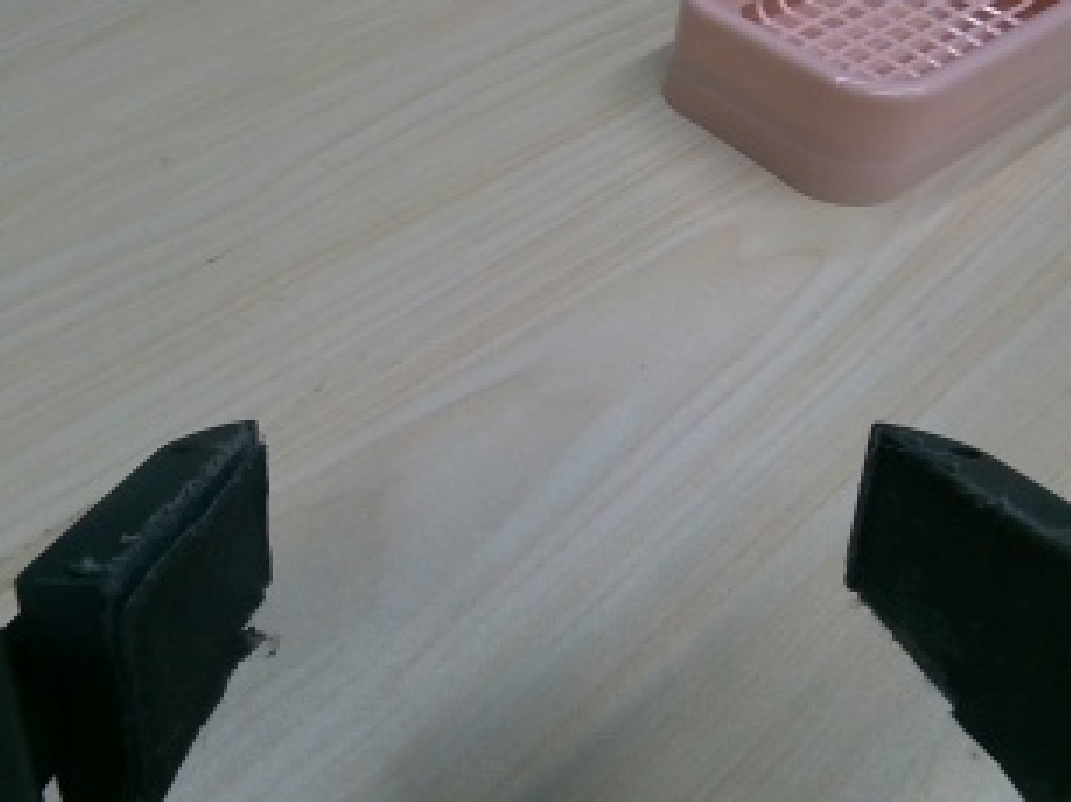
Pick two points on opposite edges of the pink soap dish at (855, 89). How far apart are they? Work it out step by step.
Real size ≈ 11.5 cm
Edges: (670, 99), (1051, 99)
Size in pixels = 1051 - 670 = 381 px
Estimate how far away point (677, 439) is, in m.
0.172
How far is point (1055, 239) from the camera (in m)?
0.204
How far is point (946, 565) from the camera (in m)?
0.081
